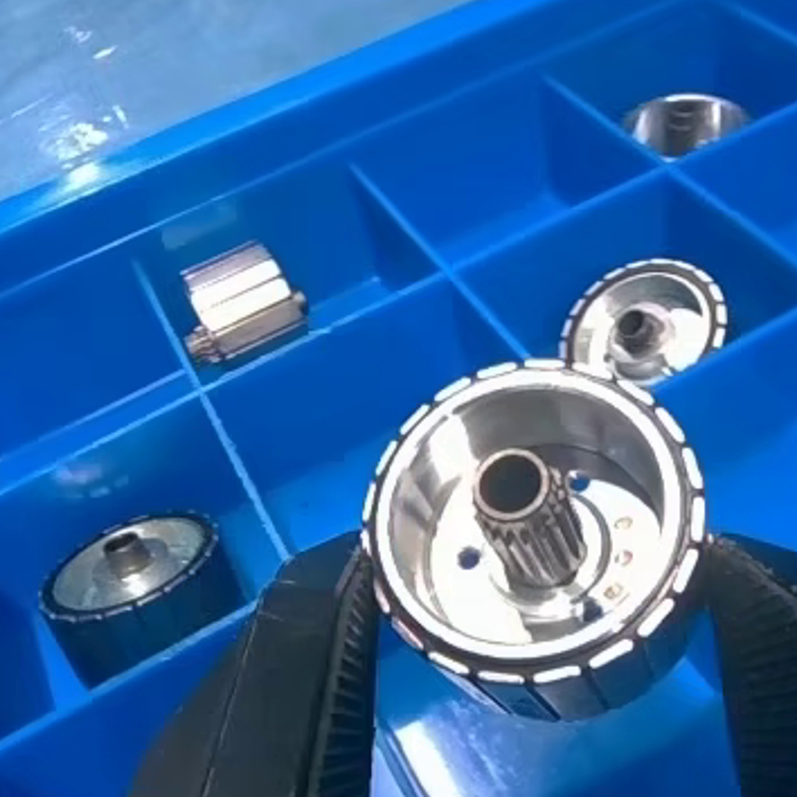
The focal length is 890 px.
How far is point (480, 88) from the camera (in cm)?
21.6
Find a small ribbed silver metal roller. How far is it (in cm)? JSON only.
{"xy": [534, 512], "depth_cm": 9.3}
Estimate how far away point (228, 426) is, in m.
0.182
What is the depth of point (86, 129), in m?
0.339
